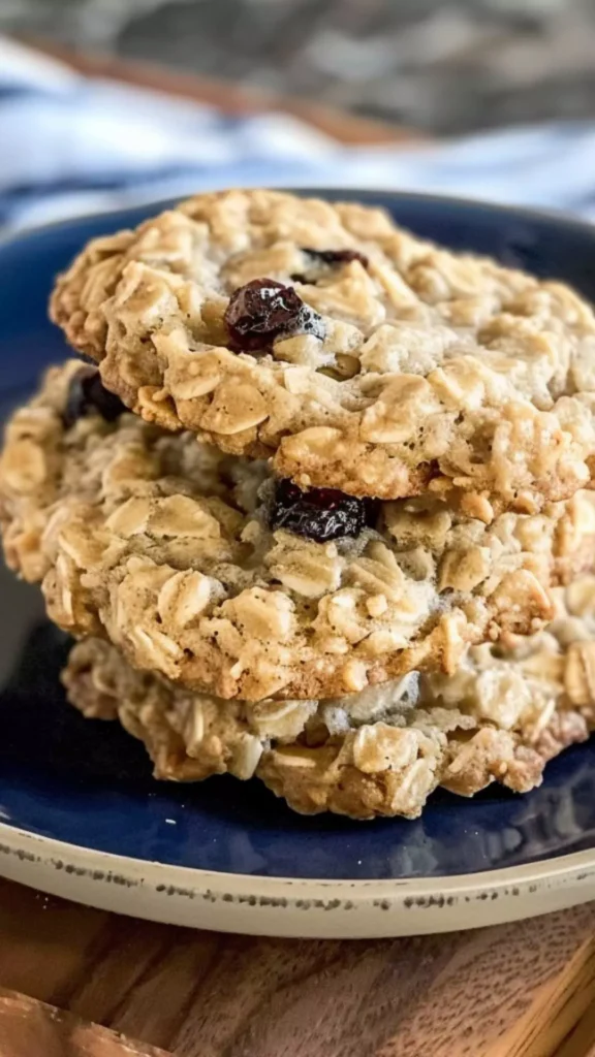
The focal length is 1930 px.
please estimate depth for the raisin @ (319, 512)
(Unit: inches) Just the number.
9.5
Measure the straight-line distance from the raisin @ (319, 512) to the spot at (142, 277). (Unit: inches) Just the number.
1.5
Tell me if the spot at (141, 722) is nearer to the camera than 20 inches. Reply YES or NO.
YES
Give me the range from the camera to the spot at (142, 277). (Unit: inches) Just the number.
9.9
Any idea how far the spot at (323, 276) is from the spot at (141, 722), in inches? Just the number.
2.6
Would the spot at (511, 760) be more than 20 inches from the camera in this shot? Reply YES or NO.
NO
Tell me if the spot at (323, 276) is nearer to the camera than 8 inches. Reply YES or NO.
NO
